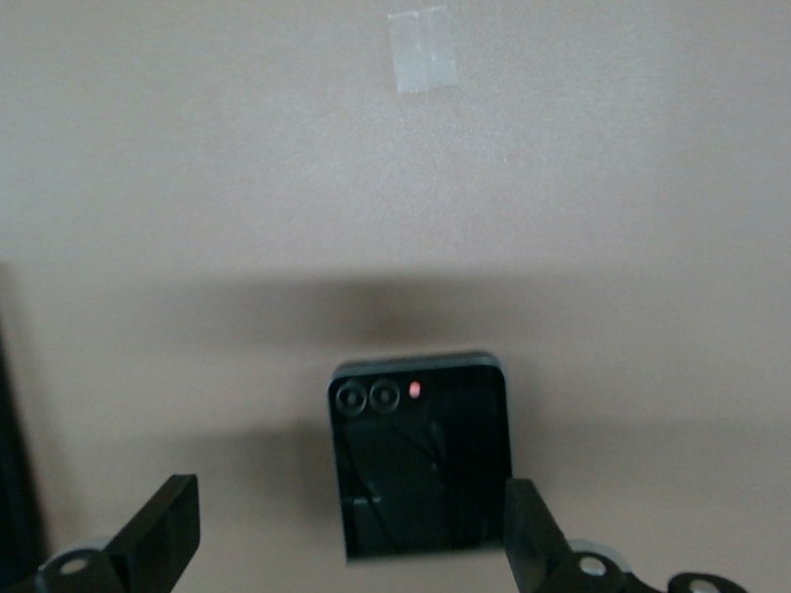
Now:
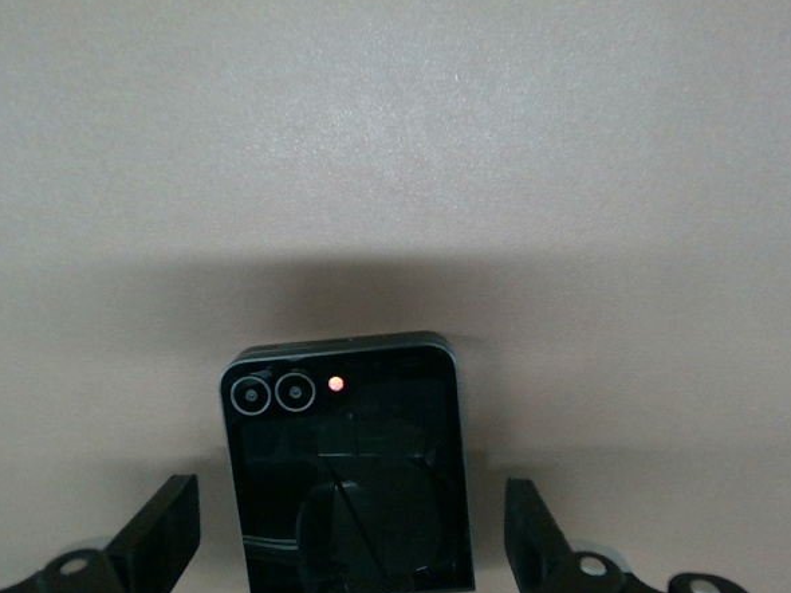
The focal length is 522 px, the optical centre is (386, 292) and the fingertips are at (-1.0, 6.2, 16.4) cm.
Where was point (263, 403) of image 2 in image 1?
[360, 405]
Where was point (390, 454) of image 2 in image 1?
[454, 441]
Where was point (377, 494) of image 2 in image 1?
[443, 471]
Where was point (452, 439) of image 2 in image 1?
[501, 431]
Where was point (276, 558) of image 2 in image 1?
[369, 523]
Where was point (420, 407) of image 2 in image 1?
[478, 408]
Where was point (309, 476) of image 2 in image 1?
[394, 458]
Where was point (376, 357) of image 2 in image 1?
[444, 372]
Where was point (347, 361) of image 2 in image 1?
[423, 375]
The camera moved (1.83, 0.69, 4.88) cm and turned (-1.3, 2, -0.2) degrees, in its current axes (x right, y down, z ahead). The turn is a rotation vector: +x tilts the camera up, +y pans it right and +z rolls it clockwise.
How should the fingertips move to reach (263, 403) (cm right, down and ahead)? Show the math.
Same point in image 1: (360, 405)
Lens distortion: small
With the camera's turn undone = (360, 405) rotated by (1.3, -2, 0.2) degrees = (341, 393)
Shift in x = 341 - 263 = 78 px
Pixels from centre = 341 - 386 = -45 px
Depth = (focal length * move right - pixels from centre * move ahead) / shift = (522 * 1.83 - (-45) * 4.88) / 78 = (955.26 - (-219.6)) / 78 = 1174.86 / 78 = 15.1 cm
Right of the camera = (x - centre x) * depth / focal length = (263 - 386) * 15.1 / 522 = -3.6 cm
Down from the camera = (y - centre y) * depth / focal length = (403 - 292) * 15.1 / 522 = 3.2 cm
Offset = (right, down, depth) - fingertips = (-3.6, 3.2, 15.1) - (-1.0, 6.2, 16.4) = (-2.6, -3.0, -1.3) cm
Is that point where the fingertips would close? no
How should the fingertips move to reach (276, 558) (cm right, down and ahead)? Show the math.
Same point in image 1: (369, 523)
Lens distortion: small
With the camera's turn undone = (369, 523) rotated by (1.3, -2, 0.2) degrees = (350, 509)
Shift in x = 350 - 276 = 74 px
Pixels from centre = 350 - 386 = -36 px
Depth = (focal length * move right - pixels from centre * move ahead) / shift = (522 * 1.83 - (-36) * 4.88) / 74 = (955.26 - (-175.68)) / 74 = 1130.94 / 74 = 15.3 cm
Right of the camera = (x - centre x) * depth / focal length = (276 - 386) * 15.3 / 522 = -3.2 cm
Down from the camera = (y - centre y) * depth / focal length = (558 - 292) * 15.3 / 522 = 7.8 cm
Offset = (right, down, depth) - fingertips = (-3.2, 7.8, 15.3) - (-1.0, 6.2, 16.4) = (-2.2, 1.6, -1.1) cm
Is that point where the fingertips would close? maybe
